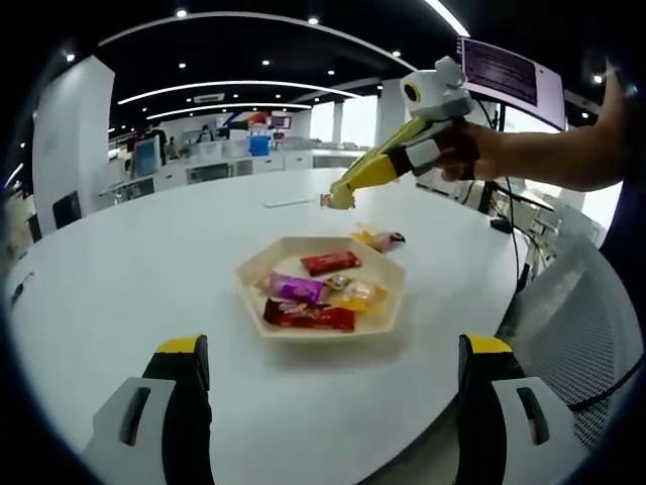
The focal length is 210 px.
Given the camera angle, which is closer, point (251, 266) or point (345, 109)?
point (251, 266)

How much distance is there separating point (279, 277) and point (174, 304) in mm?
155

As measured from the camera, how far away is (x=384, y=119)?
3.863m

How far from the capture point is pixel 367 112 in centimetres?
474.4

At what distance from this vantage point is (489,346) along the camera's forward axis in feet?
0.244

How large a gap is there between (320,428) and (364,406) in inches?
1.69

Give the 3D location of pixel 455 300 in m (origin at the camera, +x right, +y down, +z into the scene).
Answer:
(0.183, 0.081, 0.269)

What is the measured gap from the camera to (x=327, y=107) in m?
5.193

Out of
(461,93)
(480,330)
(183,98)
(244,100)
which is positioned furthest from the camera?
(244,100)

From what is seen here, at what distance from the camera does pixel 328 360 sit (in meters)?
0.186

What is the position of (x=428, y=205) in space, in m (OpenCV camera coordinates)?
(0.353, -0.144, 0.709)

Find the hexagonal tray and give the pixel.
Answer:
(390,303)

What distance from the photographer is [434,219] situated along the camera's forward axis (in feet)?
1.887

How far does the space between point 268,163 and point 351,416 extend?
8.310 ft

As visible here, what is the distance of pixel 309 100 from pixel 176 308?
22.291ft

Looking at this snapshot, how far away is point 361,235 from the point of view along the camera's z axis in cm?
40.9

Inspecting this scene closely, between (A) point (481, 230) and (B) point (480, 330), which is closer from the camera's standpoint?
(B) point (480, 330)

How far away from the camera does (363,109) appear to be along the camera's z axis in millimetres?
4801
